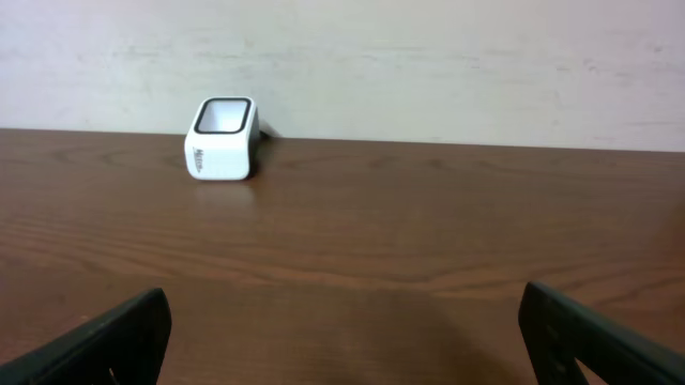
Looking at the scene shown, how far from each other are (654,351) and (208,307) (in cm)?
29.7

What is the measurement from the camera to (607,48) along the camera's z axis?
1.605ft

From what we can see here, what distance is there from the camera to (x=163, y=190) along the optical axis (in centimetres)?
46.4

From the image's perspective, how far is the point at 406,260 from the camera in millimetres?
343

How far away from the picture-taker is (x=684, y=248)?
354 millimetres

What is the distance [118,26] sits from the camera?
54.4 cm

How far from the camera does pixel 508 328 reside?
10.77 inches

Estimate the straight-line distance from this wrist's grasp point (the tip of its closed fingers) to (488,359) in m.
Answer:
0.209

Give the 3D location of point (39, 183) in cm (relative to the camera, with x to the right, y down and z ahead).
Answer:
(-42.3, -1.1, 48.4)

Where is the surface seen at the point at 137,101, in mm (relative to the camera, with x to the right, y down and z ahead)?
(-354, -158, 604)

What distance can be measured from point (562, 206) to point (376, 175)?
0.773 ft

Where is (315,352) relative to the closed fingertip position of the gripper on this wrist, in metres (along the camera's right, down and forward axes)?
(-0.018, 0.086, 0.163)

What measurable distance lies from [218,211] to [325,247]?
14.9cm

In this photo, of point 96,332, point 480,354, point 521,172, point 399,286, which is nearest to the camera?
point 96,332

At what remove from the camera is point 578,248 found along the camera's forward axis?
35.5 centimetres

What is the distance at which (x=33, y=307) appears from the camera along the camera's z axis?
0.298 metres

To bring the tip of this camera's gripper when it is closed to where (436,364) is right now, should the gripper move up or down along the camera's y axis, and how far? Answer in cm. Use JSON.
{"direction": "down", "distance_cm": 9.0}

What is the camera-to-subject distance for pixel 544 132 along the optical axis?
0.557m

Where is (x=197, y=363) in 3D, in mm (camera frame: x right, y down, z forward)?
(-104, 126, 252)

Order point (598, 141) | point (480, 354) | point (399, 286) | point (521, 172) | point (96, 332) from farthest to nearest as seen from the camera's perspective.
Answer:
point (598, 141) > point (521, 172) > point (399, 286) > point (480, 354) > point (96, 332)

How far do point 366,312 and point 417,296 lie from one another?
49 mm

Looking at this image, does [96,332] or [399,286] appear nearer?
[96,332]

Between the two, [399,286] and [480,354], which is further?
[399,286]

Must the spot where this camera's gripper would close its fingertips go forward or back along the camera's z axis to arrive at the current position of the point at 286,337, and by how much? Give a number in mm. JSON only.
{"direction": "forward", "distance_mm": 175}

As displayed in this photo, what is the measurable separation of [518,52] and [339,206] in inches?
13.82

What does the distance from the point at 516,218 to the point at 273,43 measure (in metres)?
0.424

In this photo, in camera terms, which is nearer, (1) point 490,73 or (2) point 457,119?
(1) point 490,73
